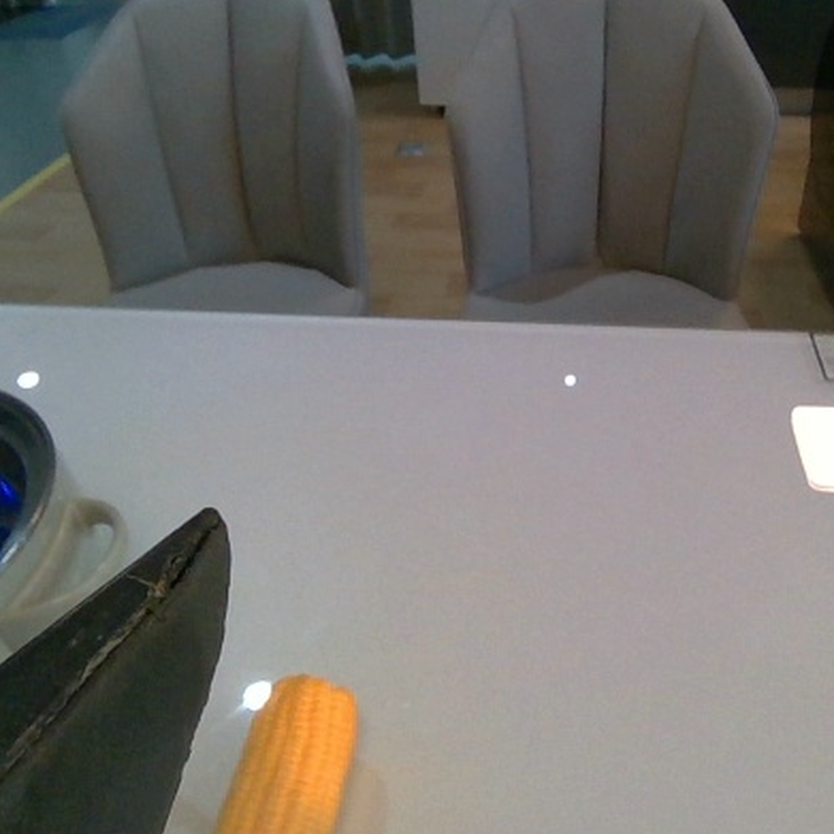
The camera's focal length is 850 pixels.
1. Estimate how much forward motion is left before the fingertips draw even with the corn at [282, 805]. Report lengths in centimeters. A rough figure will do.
about 14 centimeters
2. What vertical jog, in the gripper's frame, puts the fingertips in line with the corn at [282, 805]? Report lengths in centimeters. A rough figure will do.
down: 28 centimeters
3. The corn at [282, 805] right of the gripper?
no
